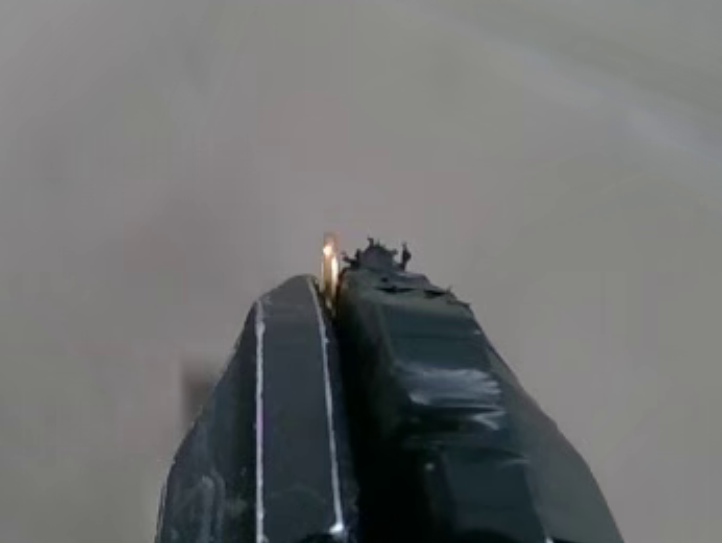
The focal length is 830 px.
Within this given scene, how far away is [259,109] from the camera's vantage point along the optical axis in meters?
0.189

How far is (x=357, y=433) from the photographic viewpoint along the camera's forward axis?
72 millimetres

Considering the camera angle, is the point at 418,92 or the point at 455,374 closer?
the point at 455,374

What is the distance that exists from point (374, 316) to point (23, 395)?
9.8 centimetres

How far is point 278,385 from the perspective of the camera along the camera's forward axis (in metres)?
0.070

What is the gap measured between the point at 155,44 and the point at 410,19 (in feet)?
0.211

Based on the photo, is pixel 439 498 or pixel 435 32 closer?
pixel 439 498

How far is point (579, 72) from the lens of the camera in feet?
0.686

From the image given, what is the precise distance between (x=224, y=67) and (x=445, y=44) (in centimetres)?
5.5

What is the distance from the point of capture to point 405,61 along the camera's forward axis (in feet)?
0.665

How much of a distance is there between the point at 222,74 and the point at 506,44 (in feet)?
0.234

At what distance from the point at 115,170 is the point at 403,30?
0.081 metres

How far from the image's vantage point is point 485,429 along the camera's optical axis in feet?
0.216

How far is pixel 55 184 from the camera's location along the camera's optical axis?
0.170 metres

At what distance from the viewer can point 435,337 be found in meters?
0.074

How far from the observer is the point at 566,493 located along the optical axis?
64 millimetres

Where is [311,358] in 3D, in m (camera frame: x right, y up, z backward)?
(-0.005, -0.008, -0.074)

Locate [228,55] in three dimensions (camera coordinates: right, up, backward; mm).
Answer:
(-32, 52, -195)

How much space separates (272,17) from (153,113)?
1.66 inches

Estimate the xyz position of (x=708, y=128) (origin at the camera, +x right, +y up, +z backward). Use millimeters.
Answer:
(81, 34, -206)

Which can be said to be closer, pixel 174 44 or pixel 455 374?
pixel 455 374
